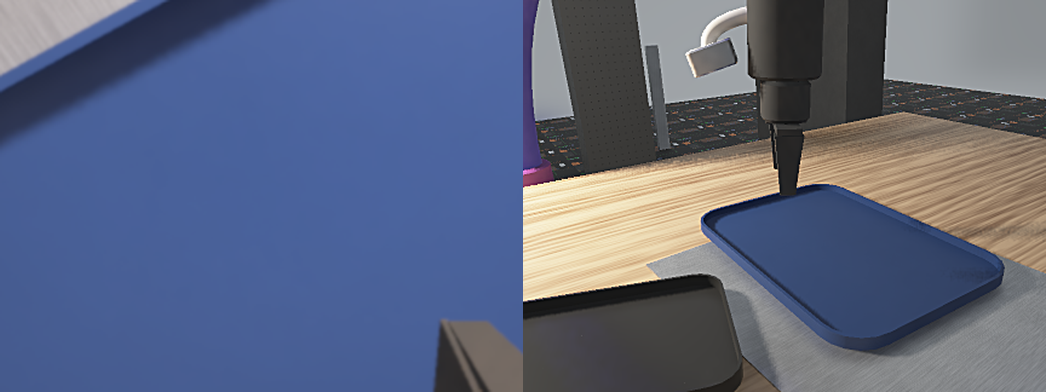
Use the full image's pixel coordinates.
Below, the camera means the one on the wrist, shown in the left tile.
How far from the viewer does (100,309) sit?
195mm

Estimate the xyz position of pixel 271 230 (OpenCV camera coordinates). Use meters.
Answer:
(0.003, 0.009, 0.188)

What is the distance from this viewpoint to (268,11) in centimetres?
17.3

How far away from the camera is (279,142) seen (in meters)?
0.182

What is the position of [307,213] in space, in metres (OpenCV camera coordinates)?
(0.012, 0.005, 0.186)

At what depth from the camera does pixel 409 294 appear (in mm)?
192

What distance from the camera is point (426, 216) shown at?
0.186m

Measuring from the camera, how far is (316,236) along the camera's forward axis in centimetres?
18.8

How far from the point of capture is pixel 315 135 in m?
0.181

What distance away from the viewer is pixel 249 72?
0.581 ft

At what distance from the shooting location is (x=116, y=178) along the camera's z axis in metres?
0.185
